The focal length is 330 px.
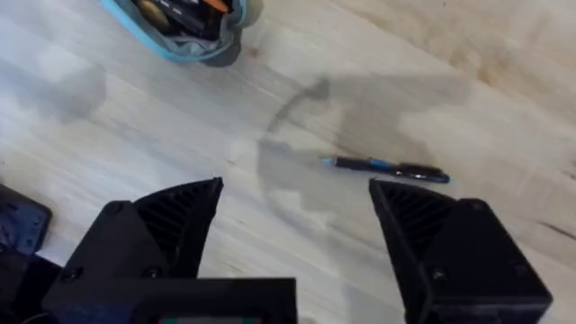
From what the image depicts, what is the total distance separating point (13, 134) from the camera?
1.332 feet

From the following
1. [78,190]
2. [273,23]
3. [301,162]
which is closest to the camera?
[273,23]

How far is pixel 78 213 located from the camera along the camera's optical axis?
0.420m

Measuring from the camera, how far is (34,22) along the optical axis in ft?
1.236

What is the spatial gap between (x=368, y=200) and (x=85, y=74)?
0.363 m

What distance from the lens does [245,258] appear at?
41.7cm

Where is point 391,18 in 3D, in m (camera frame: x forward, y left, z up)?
(0.349, -0.105, 0.147)

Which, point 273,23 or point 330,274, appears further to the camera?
point 330,274

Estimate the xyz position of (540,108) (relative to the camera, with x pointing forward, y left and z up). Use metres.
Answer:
(0.355, -0.268, 0.052)

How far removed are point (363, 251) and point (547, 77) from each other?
0.277m

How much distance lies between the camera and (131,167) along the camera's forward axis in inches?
15.88

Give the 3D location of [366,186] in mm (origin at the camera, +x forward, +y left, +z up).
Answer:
(388, -88, -35)

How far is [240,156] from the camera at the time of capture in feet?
1.285

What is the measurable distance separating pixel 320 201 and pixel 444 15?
0.796 ft

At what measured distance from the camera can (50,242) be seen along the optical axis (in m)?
0.431

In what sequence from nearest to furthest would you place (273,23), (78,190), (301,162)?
(273,23)
(301,162)
(78,190)

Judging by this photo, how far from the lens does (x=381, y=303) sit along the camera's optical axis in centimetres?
41.5

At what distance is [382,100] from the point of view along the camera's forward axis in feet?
1.203

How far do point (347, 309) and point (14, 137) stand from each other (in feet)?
1.537

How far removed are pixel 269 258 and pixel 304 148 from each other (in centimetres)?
14.9

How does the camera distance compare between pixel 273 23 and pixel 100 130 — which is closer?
pixel 273 23

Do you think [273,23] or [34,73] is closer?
[273,23]

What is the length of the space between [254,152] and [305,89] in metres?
0.095
